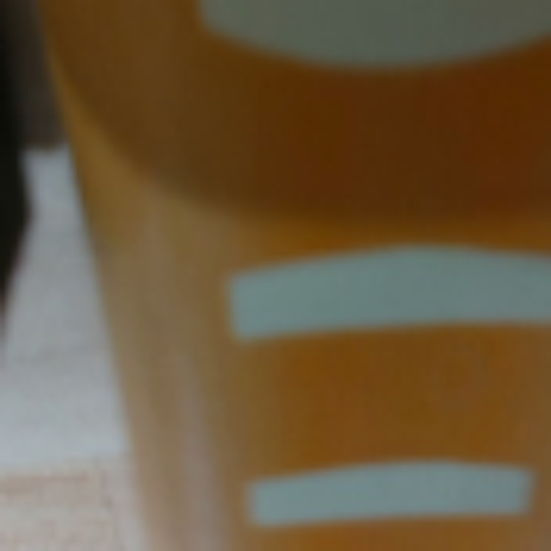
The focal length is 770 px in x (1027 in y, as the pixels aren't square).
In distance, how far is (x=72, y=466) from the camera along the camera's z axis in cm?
10.0

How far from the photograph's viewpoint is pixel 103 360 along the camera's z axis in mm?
90

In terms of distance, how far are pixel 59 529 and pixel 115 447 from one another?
1.6 centimetres

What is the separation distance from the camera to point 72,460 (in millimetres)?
99

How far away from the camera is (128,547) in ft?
0.36

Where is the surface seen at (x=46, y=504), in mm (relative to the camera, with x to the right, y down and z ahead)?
(-30, 22, 104)

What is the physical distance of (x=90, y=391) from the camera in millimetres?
93

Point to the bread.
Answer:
(385,259)

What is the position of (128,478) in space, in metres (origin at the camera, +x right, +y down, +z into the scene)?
(-0.019, 0.019, 0.101)

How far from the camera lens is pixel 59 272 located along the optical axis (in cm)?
8.4

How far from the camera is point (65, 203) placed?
84 mm

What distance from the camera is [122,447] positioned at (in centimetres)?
9.8
